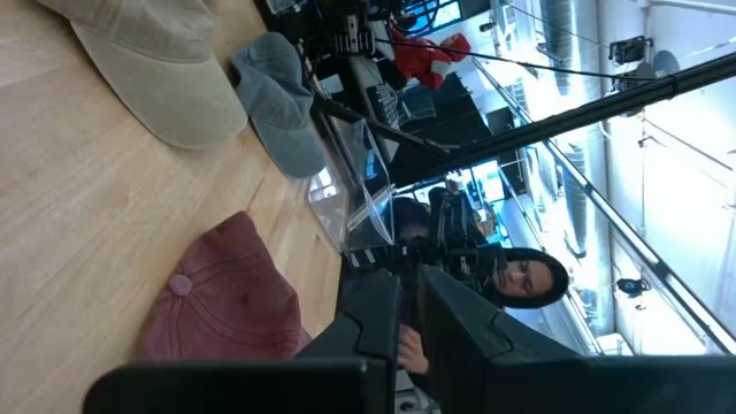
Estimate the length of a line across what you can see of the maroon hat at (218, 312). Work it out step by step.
Physical size ≈ 11.6 cm
Opposite edges: (143, 358), (280, 275)
Size in pixels = √((280 - 143)² + (358 - 275)²) = 160 px
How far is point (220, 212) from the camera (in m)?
0.372
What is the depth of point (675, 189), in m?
3.415
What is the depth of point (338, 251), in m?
0.666
